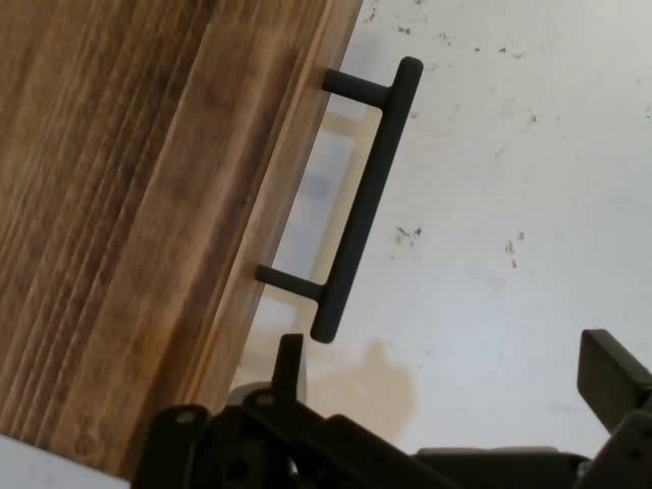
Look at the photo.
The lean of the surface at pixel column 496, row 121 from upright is 90°.
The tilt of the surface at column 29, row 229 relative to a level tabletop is 2°.
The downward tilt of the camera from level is 81°.
